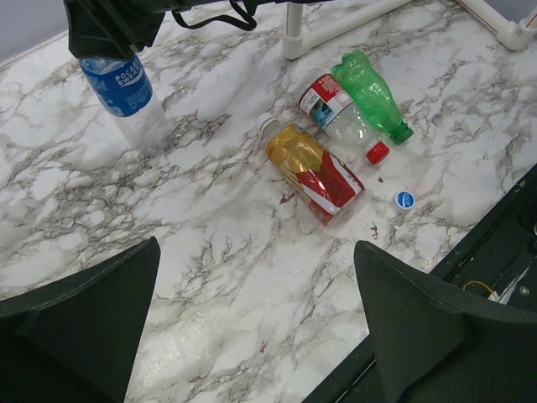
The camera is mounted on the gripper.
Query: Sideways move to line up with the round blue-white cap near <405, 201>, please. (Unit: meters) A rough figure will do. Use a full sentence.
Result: The sideways correction needed to align the end effector with the round blue-white cap near <405, 201> is 0.20 m right.
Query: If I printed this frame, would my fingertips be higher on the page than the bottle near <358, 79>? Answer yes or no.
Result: No.
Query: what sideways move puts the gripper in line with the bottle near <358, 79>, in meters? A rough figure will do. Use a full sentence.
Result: The left-right offset of the bottle near <358, 79> with respect to the end effector is 0.14 m right.
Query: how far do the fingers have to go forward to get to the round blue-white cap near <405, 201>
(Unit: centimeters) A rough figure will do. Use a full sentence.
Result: In the pointing direction, the distance still to close between the jaws and the round blue-white cap near <405, 201> is 23 cm.
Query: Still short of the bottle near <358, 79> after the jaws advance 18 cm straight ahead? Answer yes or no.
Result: yes
